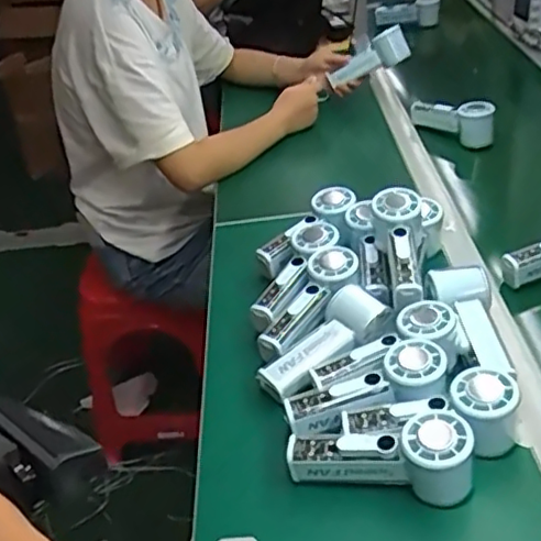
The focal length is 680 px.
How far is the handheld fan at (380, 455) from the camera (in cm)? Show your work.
Opposite edges: (288, 437), (473, 470)
Physical size ≈ 16.1 cm
Size in pixels = √((473 − 288)² + (470 − 437)²) = 188 px
Distance from the camera = focal length × physical size / size in pixels = 680 × 16.1 / 188 = 58.2 cm
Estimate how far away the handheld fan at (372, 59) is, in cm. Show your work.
Opposite edges: (327, 81), (405, 39)
Physical size ≈ 16.1 cm
Size in pixels = √((405 − 327)² + (81 − 39)²) = 89 px
Distance from the camera = focal length × physical size / size in pixels = 680 × 16.1 / 89 = 123.0 cm
